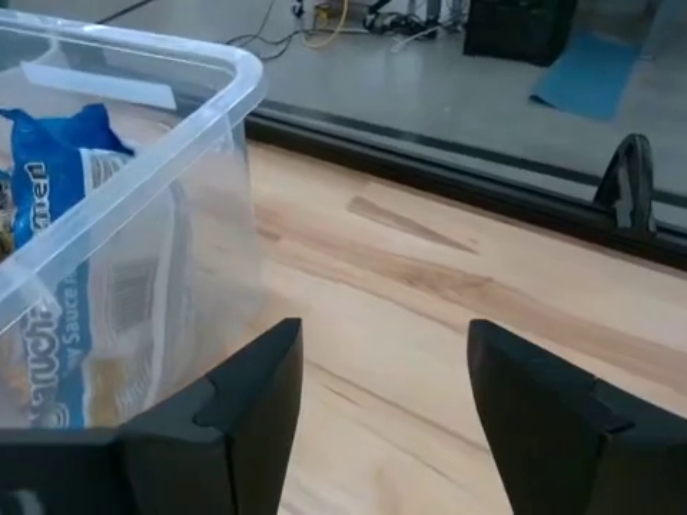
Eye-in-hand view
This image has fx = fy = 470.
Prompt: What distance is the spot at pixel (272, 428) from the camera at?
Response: That's 76 mm.

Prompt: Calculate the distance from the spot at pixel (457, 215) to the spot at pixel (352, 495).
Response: roughly 212 mm

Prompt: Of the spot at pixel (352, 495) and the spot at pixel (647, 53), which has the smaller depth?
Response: The spot at pixel (352, 495) is nearer.

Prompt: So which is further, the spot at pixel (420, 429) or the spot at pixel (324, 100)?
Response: The spot at pixel (324, 100).

